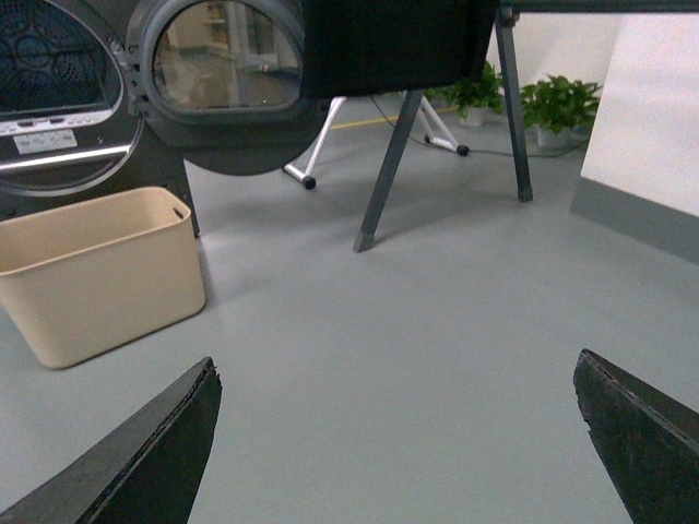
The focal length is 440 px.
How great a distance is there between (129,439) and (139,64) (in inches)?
41.73

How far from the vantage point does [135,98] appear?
96.5 cm

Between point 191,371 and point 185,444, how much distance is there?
0.047ft

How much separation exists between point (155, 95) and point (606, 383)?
1.07m

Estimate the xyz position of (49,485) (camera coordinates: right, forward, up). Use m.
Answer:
(-0.044, 0.063, -0.032)

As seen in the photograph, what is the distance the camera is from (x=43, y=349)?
0.83 m

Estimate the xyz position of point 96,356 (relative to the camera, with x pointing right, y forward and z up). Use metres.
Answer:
(-0.523, 0.892, -0.184)

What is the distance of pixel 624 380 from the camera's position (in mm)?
86

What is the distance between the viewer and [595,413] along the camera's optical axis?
0.09 meters

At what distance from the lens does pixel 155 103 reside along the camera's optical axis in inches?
37.82

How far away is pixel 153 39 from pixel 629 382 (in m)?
1.07

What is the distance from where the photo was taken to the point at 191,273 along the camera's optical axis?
0.95 meters

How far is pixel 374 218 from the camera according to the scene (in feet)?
4.11

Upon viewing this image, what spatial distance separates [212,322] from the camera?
0.98 meters
